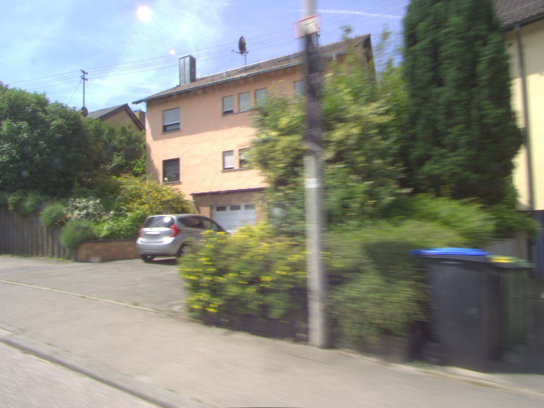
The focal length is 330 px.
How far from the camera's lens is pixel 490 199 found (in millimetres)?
6601

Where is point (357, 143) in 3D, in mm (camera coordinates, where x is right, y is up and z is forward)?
(1381, 940, 5484)

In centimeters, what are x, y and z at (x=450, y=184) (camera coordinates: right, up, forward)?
(321, 33, 612)

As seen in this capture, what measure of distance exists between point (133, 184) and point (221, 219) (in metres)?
4.07

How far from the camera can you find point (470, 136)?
6.11 meters

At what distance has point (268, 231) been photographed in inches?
225

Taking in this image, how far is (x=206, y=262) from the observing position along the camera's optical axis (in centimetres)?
411

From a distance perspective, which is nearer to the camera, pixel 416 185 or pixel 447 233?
pixel 447 233

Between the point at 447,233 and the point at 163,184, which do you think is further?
the point at 163,184

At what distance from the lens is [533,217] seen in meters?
10.9

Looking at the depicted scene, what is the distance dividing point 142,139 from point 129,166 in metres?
2.02

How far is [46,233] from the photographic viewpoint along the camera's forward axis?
10.9 meters

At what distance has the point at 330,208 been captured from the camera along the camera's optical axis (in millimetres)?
4973

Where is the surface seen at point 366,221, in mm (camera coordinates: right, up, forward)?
(1425, -249, 5102)

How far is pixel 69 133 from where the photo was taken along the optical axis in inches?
501

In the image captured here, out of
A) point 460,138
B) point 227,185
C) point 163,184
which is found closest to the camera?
point 460,138

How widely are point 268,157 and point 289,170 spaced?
608mm

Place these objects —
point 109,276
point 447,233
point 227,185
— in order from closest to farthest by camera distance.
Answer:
point 447,233 → point 109,276 → point 227,185

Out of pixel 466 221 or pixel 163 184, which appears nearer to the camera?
pixel 466 221

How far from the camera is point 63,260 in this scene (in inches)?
394

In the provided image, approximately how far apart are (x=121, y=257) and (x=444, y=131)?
10.3 metres

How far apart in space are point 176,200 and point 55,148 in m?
4.89

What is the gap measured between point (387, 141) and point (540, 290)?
6525 millimetres
